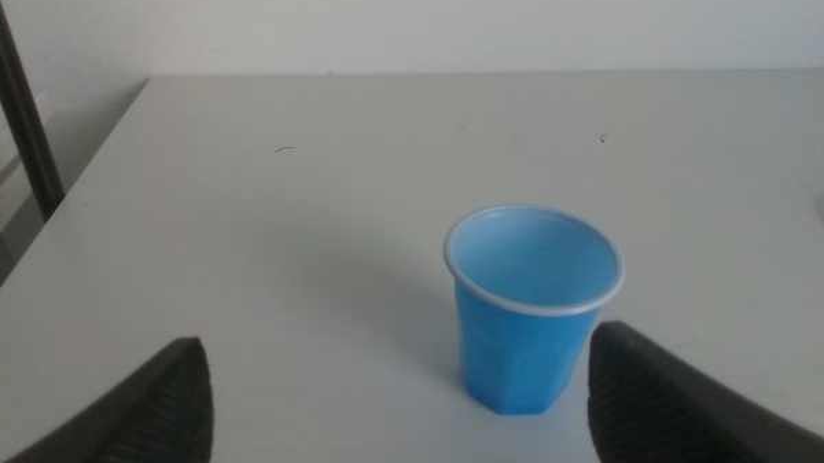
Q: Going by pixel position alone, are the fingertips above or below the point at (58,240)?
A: below
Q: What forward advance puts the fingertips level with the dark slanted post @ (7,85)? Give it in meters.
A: 0.305
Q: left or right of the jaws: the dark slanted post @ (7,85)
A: left
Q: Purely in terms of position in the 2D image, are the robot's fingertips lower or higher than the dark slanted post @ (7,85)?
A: lower
